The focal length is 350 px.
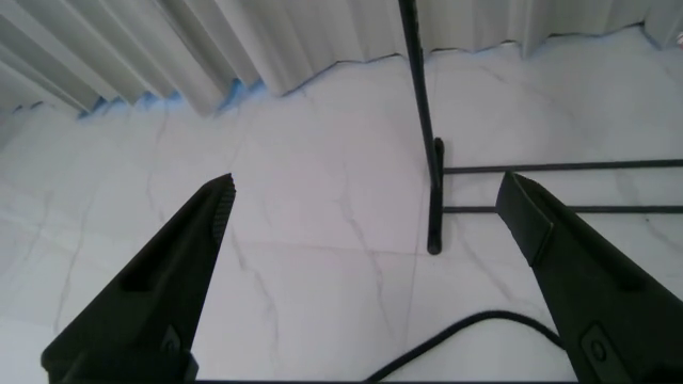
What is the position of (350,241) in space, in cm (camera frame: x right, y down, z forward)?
(4.2, 14.4, 107.9)

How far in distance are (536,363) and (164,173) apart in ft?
4.78

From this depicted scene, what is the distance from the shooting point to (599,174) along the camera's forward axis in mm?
946

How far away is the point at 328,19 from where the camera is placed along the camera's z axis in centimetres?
134.7

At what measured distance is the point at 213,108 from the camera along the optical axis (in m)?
1.59

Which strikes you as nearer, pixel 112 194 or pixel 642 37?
pixel 642 37

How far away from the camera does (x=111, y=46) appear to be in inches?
52.07

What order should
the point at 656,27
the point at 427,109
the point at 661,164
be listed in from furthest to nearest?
1. the point at 656,27
2. the point at 661,164
3. the point at 427,109

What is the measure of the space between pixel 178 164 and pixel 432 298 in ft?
3.81

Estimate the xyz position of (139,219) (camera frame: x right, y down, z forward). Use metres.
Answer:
(-0.789, 0.095, 1.380)

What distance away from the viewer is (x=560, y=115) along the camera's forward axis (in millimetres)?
1075

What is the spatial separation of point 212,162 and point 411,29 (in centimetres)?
106.3

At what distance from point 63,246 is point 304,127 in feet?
3.65

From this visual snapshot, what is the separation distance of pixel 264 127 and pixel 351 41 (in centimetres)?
50.9

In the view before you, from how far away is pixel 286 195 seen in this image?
1241 mm

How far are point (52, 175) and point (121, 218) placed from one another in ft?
2.12

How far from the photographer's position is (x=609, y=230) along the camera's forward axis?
0.86 m

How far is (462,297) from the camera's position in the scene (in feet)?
2.95

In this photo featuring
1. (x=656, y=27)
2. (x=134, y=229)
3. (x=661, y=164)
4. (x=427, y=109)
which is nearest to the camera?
(x=427, y=109)

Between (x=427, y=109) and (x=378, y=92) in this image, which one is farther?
(x=378, y=92)

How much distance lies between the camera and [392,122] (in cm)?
127.4

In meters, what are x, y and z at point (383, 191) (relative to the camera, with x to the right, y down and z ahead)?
(0.152, -0.012, 1.135)

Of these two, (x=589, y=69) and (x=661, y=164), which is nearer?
(x=661, y=164)
